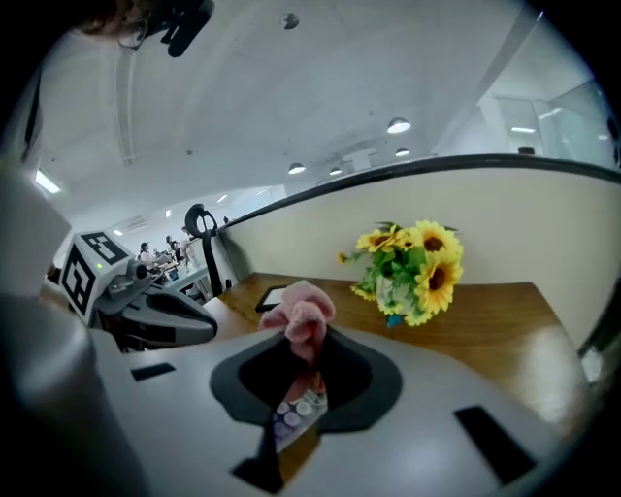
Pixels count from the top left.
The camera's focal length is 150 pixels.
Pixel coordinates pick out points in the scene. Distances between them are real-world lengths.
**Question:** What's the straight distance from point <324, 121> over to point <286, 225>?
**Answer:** Approx. 4.42 meters.

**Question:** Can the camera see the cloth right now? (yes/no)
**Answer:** Yes.

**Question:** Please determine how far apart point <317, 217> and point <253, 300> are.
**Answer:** Approx. 0.34 meters.

